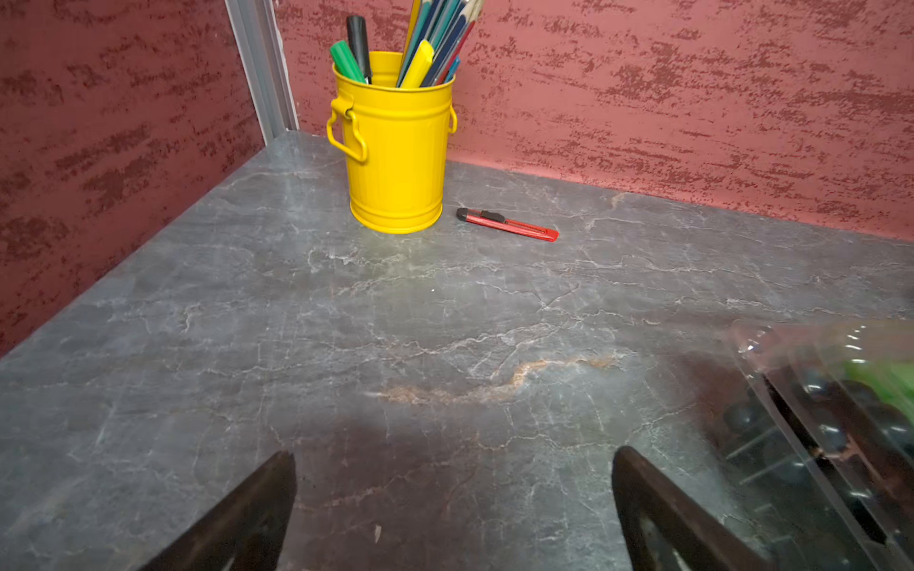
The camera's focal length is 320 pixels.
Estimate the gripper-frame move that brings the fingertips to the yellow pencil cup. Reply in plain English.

Move 43 millimeters left, 64 millimeters up and 199 millimeters forward.

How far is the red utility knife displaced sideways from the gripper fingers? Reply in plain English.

54 millimeters right, more or less.

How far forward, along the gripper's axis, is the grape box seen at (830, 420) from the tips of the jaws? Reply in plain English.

About 35 millimeters along the axis.

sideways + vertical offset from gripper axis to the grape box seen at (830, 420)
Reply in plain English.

The sideways and vertical offset from the gripper's axis to the grape box seen at (830, 420) is 162 millimeters right and 24 millimeters down.

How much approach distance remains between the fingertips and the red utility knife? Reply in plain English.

245 millimeters along the approach axis.

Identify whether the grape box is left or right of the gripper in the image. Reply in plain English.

It's right for the grape box.

